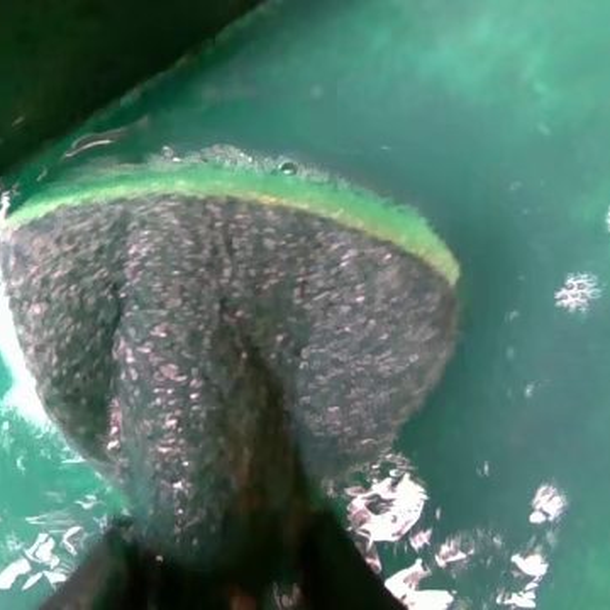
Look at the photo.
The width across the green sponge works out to 6.0 centimetres.
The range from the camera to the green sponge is 7.7 centimetres.
